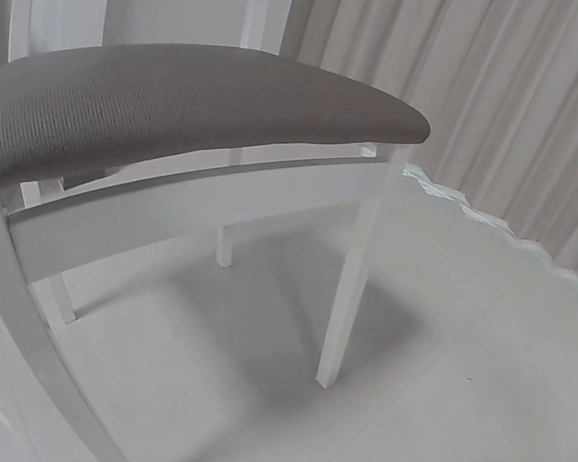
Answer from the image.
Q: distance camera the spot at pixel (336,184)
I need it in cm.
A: 32.3 cm
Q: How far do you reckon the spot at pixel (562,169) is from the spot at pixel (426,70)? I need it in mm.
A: 705 mm
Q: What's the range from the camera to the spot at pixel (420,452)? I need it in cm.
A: 44.5 cm
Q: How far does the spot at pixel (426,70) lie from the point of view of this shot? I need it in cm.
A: 138.0 cm
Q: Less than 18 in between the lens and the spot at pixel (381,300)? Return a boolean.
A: false
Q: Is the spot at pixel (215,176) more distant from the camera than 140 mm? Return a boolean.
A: true
